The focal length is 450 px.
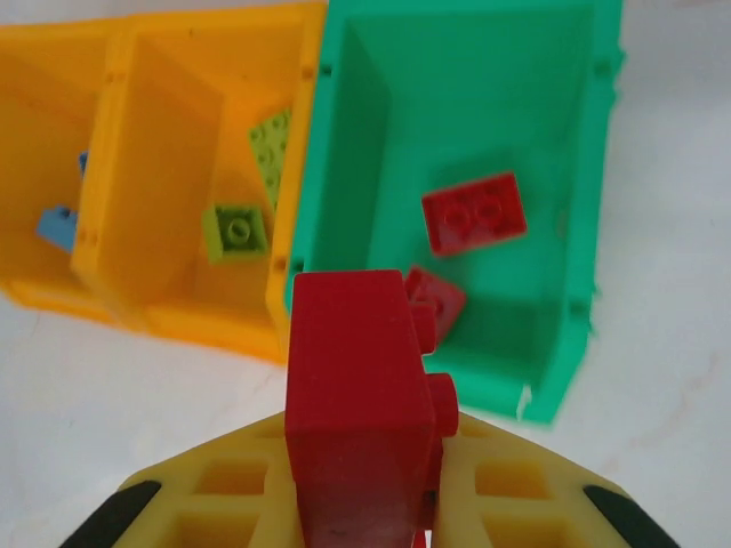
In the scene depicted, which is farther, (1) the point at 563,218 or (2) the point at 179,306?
(2) the point at 179,306

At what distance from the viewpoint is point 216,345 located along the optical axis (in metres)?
0.26

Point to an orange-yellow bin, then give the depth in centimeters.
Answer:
(171, 148), 27.0 centimeters

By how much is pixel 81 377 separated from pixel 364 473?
35.2 centimetres

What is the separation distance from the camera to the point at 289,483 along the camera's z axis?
6.4 cm

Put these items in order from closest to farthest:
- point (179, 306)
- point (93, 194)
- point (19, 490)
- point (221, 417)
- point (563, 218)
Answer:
1. point (563, 218)
2. point (93, 194)
3. point (179, 306)
4. point (221, 417)
5. point (19, 490)

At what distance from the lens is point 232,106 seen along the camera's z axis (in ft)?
1.00

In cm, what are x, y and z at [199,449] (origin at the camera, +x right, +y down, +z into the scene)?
(-2.7, 2.9, 7.3)

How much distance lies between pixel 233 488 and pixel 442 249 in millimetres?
181

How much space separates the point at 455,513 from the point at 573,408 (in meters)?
0.20

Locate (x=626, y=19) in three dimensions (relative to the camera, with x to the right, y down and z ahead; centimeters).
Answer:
(13.8, -13.4, 23.3)

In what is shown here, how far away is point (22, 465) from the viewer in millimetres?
349

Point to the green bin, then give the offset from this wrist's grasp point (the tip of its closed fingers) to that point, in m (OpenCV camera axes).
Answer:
[481,103], offset (0.064, -0.128, 0.153)

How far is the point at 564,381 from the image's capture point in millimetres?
175

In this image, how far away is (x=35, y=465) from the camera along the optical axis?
34.5cm

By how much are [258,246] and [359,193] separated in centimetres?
7.9

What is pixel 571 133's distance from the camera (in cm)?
19.1

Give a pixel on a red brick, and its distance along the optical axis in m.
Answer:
(360, 400), 0.059 m

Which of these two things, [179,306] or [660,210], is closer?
[660,210]

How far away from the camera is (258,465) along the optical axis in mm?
70
